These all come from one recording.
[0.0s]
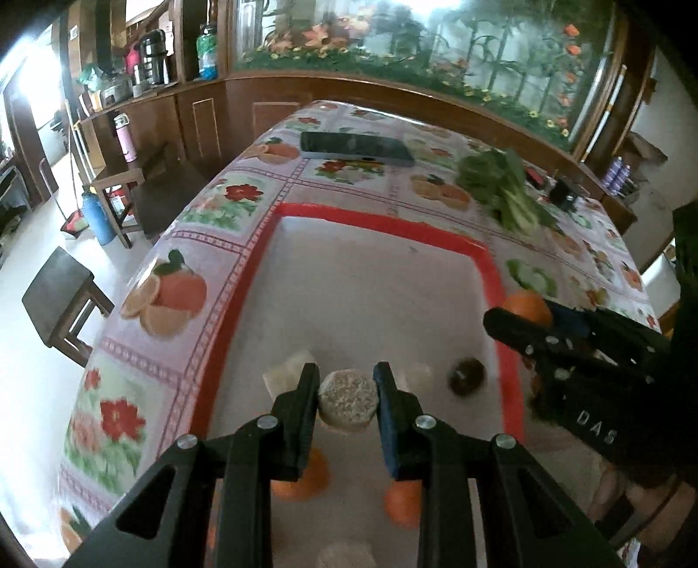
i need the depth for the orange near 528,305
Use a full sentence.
Relative to the camera, the orange near 528,305 sits at a depth of 12.9 cm.

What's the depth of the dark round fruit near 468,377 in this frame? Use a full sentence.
The dark round fruit near 468,377 sits 16.1 cm from the camera.

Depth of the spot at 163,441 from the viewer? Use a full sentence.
The spot at 163,441 sits 12.6 cm from the camera.

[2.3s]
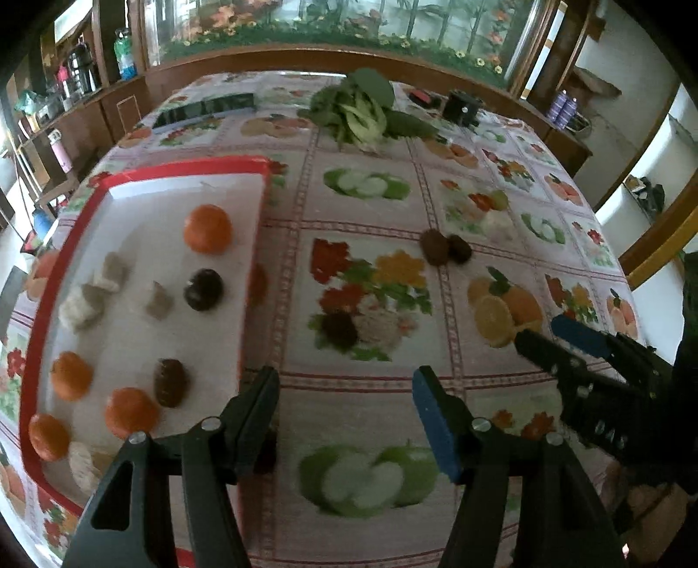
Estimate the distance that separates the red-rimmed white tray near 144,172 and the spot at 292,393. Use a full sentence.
The actual distance between the red-rimmed white tray near 144,172 and the spot at 292,393 is close to 24.7 cm.

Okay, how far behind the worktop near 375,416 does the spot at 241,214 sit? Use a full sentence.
The additional distance from the camera to the spot at 241,214, beyond the worktop near 375,416, is 5.2 cm.

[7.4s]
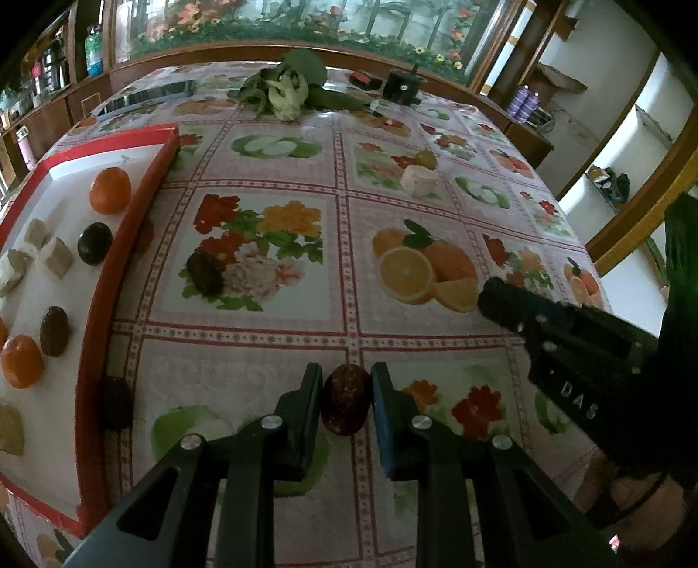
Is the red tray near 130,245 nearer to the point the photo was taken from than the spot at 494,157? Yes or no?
yes

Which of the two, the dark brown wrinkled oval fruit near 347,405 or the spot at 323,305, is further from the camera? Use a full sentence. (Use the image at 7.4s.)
Measured from the camera, the farther of the dark brown wrinkled oval fruit near 347,405 and the spot at 323,305 is the spot at 323,305.

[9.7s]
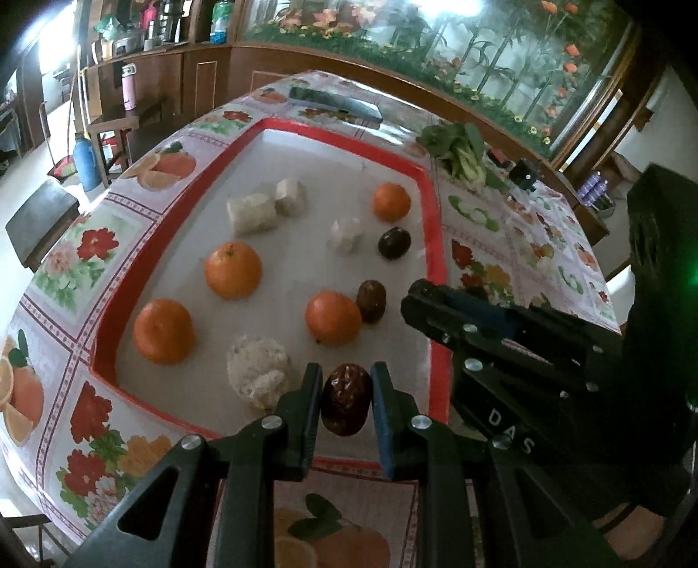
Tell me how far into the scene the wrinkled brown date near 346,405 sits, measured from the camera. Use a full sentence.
Looking through the camera, the wrinkled brown date near 346,405 is about 10.2 cm away.

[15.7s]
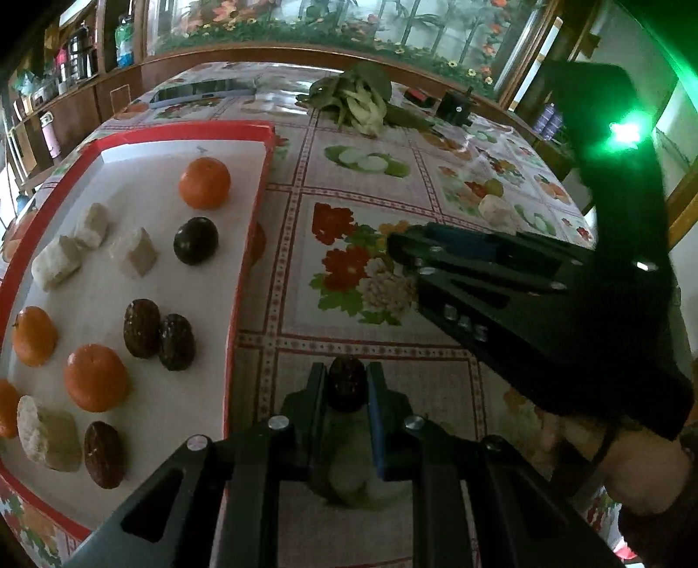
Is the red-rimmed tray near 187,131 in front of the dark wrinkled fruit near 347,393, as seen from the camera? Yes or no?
no

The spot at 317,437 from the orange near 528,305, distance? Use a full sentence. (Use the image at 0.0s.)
The orange near 528,305 lies at a distance from the spot at 317,437 of about 14.7 cm.

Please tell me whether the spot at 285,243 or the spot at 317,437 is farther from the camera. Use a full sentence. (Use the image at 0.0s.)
Comparing the spot at 285,243 with the spot at 317,437, the object at greater depth is the spot at 285,243.

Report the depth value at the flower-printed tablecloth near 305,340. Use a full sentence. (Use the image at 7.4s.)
Looking through the camera, the flower-printed tablecloth near 305,340 is about 13.6 cm away.

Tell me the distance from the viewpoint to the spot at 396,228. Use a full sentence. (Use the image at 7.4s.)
As far as I can tell, the spot at 396,228 is 19.4 cm from the camera.

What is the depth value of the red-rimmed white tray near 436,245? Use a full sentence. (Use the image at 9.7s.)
The z-distance from the camera to the red-rimmed white tray near 436,245 is 20.9 cm.

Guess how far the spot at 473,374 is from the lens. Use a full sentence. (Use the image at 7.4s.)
Along the camera's viewing axis, the spot at 473,374 is 15.1 cm out.

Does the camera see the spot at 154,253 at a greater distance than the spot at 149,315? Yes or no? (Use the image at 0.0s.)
yes

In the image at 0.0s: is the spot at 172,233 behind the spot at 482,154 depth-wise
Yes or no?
no

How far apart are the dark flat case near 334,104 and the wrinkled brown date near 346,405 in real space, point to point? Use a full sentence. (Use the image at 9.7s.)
The dark flat case near 334,104 and the wrinkled brown date near 346,405 are 44.3 cm apart.

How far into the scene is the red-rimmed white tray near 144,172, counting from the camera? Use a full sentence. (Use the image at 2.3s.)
Looking through the camera, the red-rimmed white tray near 144,172 is about 18.6 cm away.

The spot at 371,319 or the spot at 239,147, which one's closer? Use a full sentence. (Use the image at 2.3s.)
When the spot at 239,147 and the spot at 371,319 are compared by distance to the camera, the closer is the spot at 371,319.

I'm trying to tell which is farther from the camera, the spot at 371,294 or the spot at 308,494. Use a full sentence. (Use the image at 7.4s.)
Looking at the spot at 371,294 and the spot at 308,494, the one further back is the spot at 371,294.

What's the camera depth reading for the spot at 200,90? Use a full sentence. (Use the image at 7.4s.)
From where the picture was taken, the spot at 200,90 is about 26.9 cm away.

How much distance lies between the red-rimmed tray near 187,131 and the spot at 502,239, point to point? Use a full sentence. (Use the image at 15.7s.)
The vector from the red-rimmed tray near 187,131 to the spot at 502,239 has a length of 26.1 cm.

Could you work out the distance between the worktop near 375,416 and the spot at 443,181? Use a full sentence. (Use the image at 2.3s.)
The worktop near 375,416 and the spot at 443,181 sit about 25.0 cm from each other.

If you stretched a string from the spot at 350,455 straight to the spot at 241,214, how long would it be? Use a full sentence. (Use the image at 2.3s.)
A straight line from the spot at 350,455 to the spot at 241,214 would be 19.3 cm long.

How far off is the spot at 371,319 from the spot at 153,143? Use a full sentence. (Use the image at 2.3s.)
The distance separating the spot at 153,143 and the spot at 371,319 is roughly 36.3 cm.

